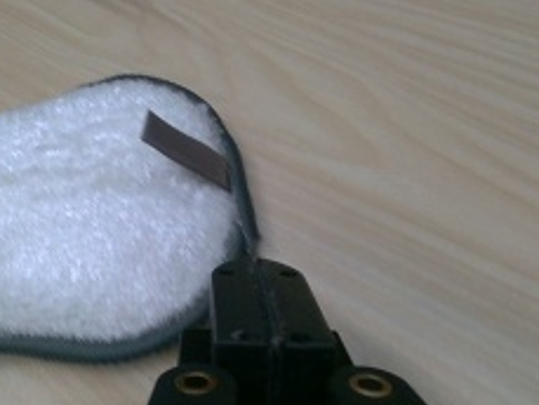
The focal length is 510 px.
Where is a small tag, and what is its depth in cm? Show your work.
Location: (163, 137)
Endpoints: (144, 125), (230, 177)
Span in pixels = √((230 − 144)² + (177 − 125)²) = 100 px
Real span ≈ 3.3 cm
Depth = focal length × real span ÷ span in pixels = 510 × 3.3 ÷ 100 = 16.8 cm
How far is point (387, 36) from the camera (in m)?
0.190
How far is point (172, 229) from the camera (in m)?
0.148
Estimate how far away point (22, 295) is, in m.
0.144
